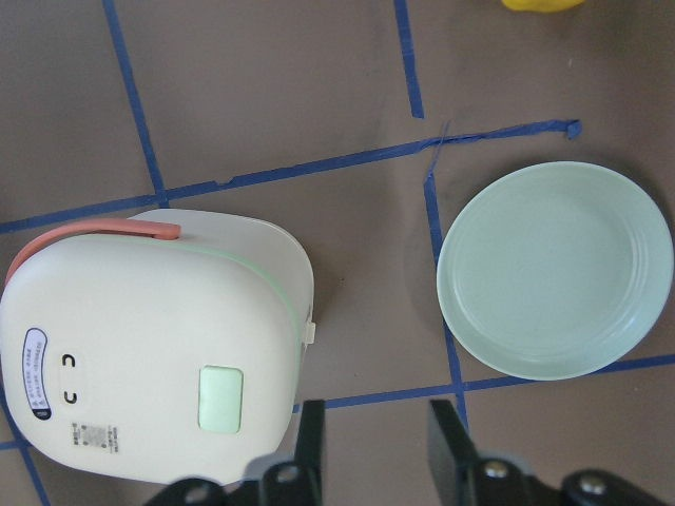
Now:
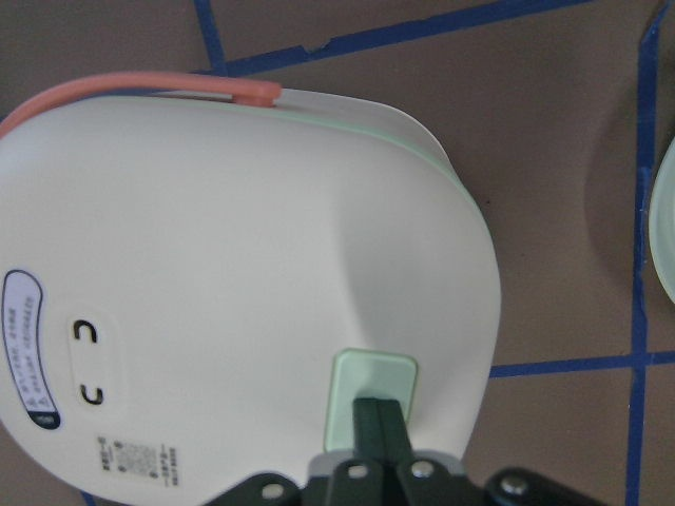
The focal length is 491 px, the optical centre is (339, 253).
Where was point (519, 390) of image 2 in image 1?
[379, 414]
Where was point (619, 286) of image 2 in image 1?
[435, 335]
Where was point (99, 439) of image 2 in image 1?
[73, 424]
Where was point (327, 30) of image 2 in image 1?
[231, 172]
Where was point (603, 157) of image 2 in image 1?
[411, 250]
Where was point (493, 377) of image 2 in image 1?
[359, 404]
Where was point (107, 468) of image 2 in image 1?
[76, 443]
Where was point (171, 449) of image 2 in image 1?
[114, 428]
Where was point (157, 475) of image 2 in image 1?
[106, 446]
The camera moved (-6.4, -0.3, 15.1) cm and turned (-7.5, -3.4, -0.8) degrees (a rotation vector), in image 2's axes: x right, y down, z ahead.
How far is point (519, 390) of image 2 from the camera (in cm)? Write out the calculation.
Match in image 1: (379, 414)
Lens distortion: small
Corrected for the turn = (379, 414) rotated by (7.5, 3.4, 0.8) degrees = (405, 347)
Disparity in x = 405 - 519 = -114 px
Pixels from centre = 405 - 339 = 66 px
Depth = (focal length * move right - pixels from centre * move ahead) / disparity = (491 * (-6.4) - 66 * 15.1) / (-114) = (-3142.4 - 996.6) / (-114) = -4139 / (-114) = 36.3 cm
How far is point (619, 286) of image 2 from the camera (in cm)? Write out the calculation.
Match in image 1: (435, 335)
Lens distortion: small
Corrected for the turn = (435, 335) rotated by (7.5, 3.4, 0.8) degrees = (463, 272)
Disparity in x = 463 - 619 = -156 px
Pixels from centre = 463 - 339 = 124 px
Depth = (focal length * move right - pixels from centre * move ahead) / disparity = (491 * (-6.4) - 124 * 15.1) / (-156) = (-3142.4 - 1872.4) / (-156) = -5014.8 / (-156) = 32.1 cm
